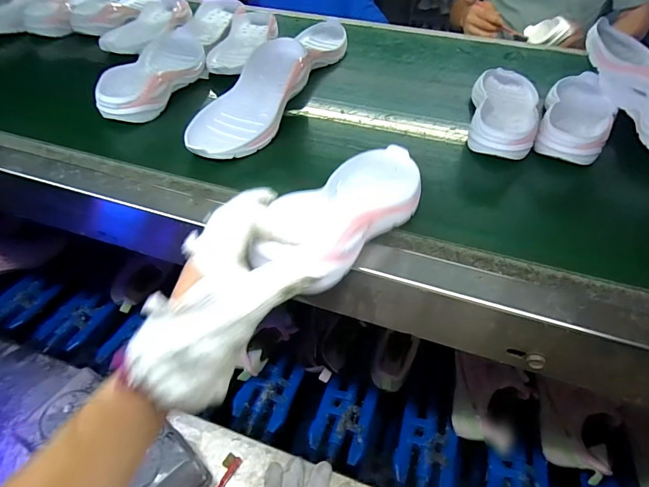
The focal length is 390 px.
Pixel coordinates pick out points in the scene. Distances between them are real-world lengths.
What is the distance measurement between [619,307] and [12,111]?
30.30 inches

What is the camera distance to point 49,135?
0.509 meters

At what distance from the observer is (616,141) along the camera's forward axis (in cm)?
54.2

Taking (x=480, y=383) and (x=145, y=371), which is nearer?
(x=145, y=371)

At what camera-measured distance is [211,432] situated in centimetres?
61.4

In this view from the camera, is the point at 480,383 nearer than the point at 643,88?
No

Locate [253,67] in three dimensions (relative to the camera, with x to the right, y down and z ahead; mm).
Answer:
(-99, -244, 545)

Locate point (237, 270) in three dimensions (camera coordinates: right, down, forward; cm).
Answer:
(-5.5, 1.7, 24.9)

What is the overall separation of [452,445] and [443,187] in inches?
17.65

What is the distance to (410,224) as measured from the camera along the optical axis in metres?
0.400

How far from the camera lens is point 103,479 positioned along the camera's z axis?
0.233 meters

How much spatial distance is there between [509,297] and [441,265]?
0.202 feet

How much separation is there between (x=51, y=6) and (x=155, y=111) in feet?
1.480

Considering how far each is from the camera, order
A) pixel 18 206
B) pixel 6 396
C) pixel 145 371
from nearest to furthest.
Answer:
1. pixel 145 371
2. pixel 18 206
3. pixel 6 396

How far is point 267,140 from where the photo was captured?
0.496 m

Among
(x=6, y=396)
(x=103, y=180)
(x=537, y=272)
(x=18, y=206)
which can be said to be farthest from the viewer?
(x=6, y=396)

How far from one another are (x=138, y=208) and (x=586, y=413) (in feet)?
2.358

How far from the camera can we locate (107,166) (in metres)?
0.453

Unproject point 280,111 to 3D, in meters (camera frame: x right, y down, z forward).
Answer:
(-0.056, -0.171, 0.507)

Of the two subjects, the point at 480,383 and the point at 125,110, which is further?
the point at 480,383

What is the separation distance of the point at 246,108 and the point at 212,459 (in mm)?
516

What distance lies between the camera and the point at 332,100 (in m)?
0.625

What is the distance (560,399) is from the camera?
2.122 feet
